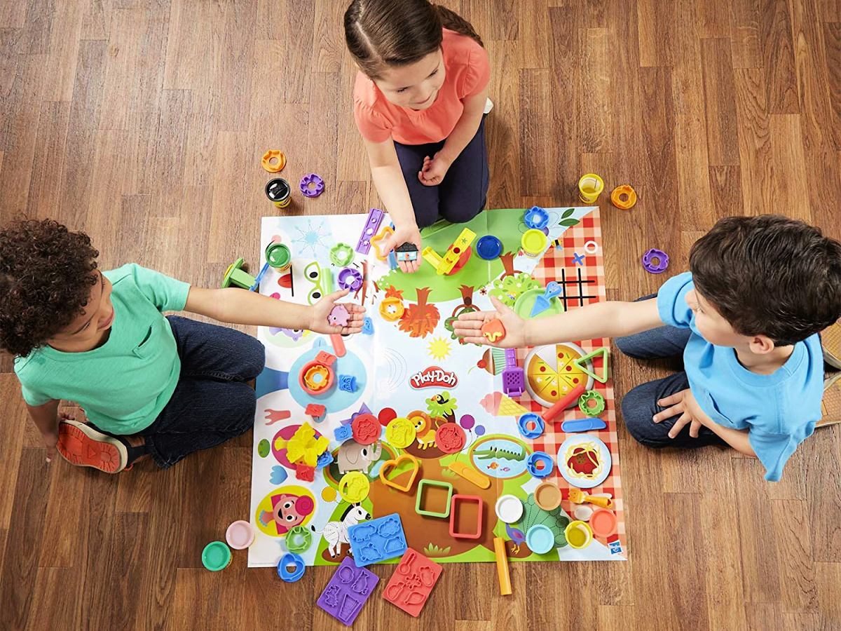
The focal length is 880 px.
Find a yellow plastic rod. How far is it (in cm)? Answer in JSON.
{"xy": [502, 566], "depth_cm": 198.2}
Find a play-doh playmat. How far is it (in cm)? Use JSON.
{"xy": [430, 395], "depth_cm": 207.4}
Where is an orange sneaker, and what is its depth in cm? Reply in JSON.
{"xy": [90, 447], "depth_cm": 197.2}
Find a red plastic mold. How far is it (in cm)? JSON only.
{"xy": [412, 582], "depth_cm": 199.5}
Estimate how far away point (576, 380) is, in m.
2.072
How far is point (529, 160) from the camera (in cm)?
224.7
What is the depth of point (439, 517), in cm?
201.2
